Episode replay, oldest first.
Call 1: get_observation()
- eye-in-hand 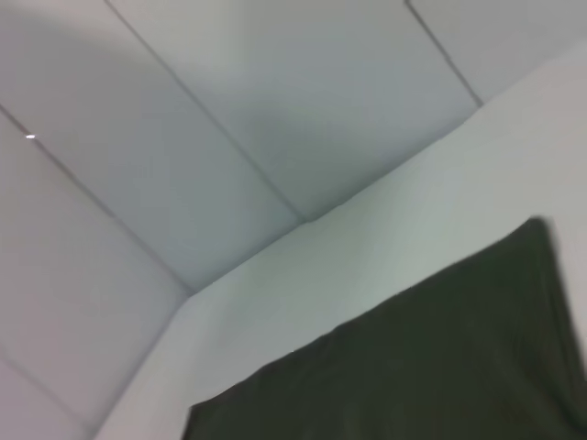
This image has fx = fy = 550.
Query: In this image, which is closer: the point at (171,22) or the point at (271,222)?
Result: the point at (171,22)
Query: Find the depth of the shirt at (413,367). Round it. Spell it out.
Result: twenty inches
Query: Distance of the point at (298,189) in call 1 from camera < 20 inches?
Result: no
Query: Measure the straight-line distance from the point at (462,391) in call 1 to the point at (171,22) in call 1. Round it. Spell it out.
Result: thirty inches
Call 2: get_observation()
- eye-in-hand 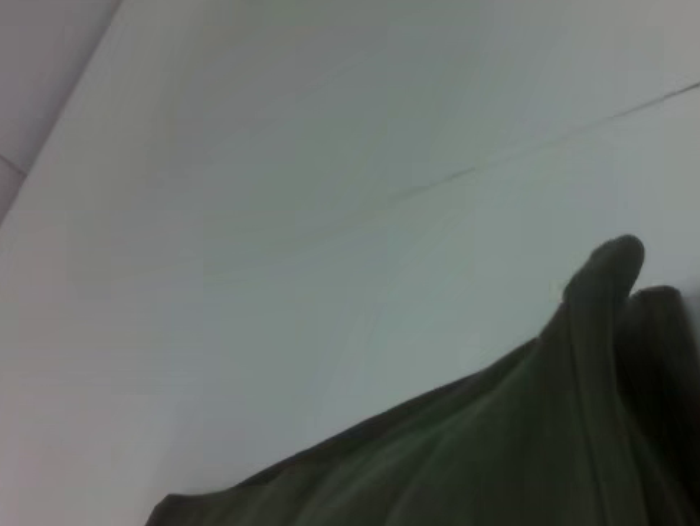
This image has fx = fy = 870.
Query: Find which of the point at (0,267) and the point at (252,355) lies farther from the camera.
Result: the point at (0,267)
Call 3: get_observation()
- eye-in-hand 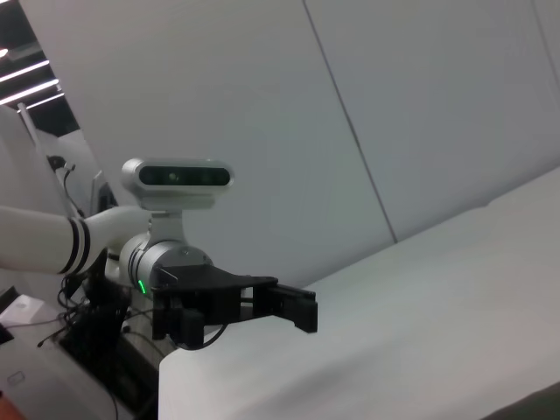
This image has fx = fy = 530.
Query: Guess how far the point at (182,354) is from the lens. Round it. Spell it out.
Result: thirty-two inches
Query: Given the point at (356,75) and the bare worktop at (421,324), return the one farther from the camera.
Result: the point at (356,75)
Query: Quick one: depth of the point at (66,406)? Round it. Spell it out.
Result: sixty-five inches
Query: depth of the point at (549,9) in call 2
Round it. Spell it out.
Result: seventeen inches
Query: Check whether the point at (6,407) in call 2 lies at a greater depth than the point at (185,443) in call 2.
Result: yes
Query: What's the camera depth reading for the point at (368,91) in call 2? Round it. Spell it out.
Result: twenty inches
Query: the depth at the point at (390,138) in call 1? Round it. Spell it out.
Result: thirty-seven inches
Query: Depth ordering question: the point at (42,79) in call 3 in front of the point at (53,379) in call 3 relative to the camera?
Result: no
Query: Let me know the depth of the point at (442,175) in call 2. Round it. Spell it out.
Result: sixteen inches
